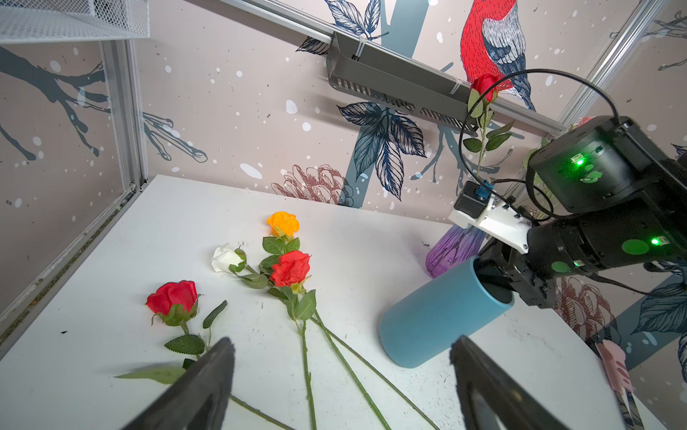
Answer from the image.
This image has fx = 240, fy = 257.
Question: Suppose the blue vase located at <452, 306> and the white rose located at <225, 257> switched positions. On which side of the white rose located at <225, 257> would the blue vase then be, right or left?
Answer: Left.

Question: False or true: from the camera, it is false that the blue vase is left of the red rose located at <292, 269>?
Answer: True.

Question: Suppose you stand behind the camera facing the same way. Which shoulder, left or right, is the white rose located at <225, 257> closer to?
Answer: Left.

